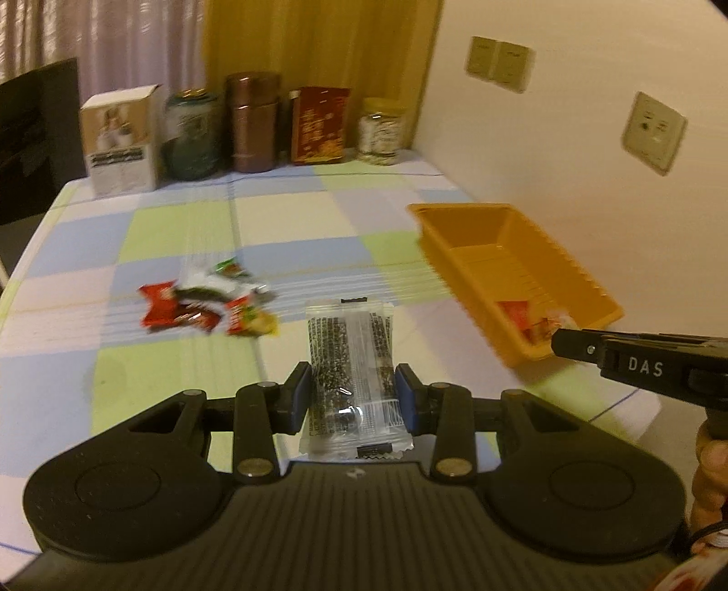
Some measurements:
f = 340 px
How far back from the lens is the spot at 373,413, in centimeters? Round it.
14 cm

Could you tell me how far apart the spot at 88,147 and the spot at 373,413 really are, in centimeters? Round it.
63 cm

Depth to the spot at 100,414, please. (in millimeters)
234 mm

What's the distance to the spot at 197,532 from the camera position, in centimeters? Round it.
4 cm

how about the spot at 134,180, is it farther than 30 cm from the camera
yep

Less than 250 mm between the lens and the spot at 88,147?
nope

